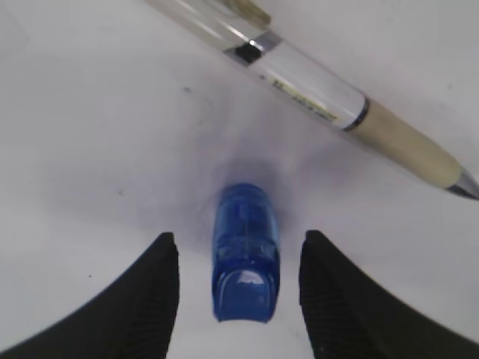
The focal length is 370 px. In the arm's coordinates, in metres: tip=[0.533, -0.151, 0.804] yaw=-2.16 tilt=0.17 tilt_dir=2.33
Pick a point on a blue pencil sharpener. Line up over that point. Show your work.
Blue pencil sharpener: pixel (245, 251)
Spot straight below the gripper: (237, 242)
Gap right in the image ≈ 0.003 m
Gap up in the image ≈ 0.014 m (as if seen from straight overhead; perspective puts the point's pixel below the landing spot)
Image right, in the arm's axes = (cos(yaw), sin(yaw)) = (cos(-2.16), sin(-2.16)) = (-0.556, -0.831)
Image up, in the arm's axes = (-sin(yaw), cos(yaw)) = (0.831, -0.556)
Move = gap right × image right + gap up × image up = 0.003 × (-0.556, -0.831) + 0.014 × (0.831, -0.556) = (0.010, -0.010) m
New position = tip + move = (0.533, -0.151) + (0.010, -0.010) = (0.543, -0.161) m
Length of the move = √(0.010² + (-0.010)²) = 0.014 m
Already lined up (within 0.02 m)? 0.014 < 0.02, so yes
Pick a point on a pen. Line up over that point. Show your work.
Pen: pixel (330, 105)
Spot straight below the gripper: (237, 242)
Gap right in the image ≈ 0.027 m
Gap up in the image ≈ 0.044 m
Image right, in the arm's axes = (cos(yaw), sin(yaw)) = (cos(-2.16), sin(-2.16)) = (-0.556, -0.831)
Image up, in the arm's axes = (-sin(yaw), cos(yaw)) = (0.831, -0.556)
Move = gap right × image right + gap up × image up = 0.027 × (-0.556, -0.831) + 0.044 × (0.831, -0.556) = (0.022, -0.047) m
New position = tip + move = (0.533, -0.151) + (0.022, -0.047) = (0.555, -0.198) m
Length of the move = √(0.022² + (-0.047)²) = 0.052 m
Already lined up (within 0.02 m)? 0.052 ≥ 0.02, so no
